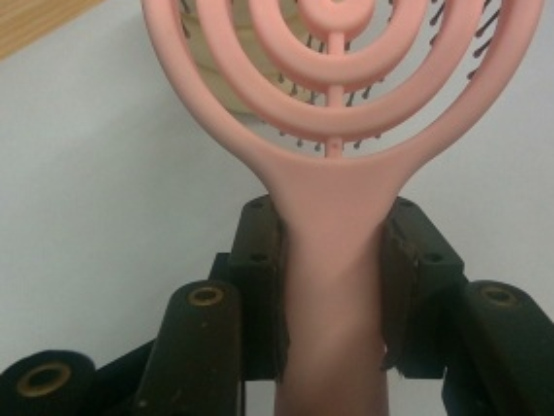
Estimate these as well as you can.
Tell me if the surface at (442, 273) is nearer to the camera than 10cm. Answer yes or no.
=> yes
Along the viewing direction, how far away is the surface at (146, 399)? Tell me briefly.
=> 5.0cm from the camera.
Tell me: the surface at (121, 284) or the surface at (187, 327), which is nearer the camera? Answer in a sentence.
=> Pretty sure it's the surface at (187, 327).
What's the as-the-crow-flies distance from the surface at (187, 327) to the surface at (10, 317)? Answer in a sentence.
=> The distance is about 20.3cm.
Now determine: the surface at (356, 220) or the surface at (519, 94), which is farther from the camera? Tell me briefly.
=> The surface at (519, 94), by depth.
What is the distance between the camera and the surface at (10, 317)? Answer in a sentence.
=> I'd say 21.8cm.
